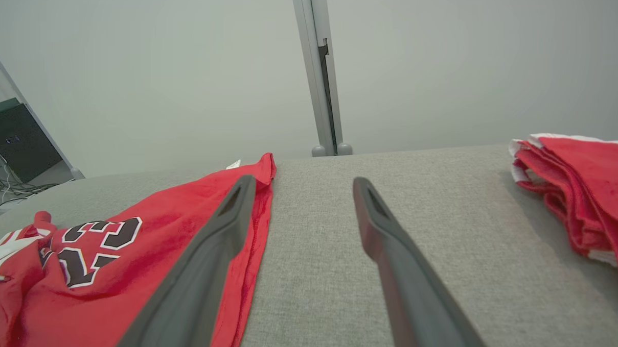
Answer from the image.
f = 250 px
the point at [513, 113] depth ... 0.54 metres
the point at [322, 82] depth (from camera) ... 0.59 metres
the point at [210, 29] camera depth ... 0.56 metres
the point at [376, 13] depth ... 0.48 metres
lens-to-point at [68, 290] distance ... 0.20 metres
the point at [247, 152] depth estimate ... 0.73 metres
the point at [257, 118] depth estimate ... 0.66 metres
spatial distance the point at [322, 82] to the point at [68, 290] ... 0.56 metres
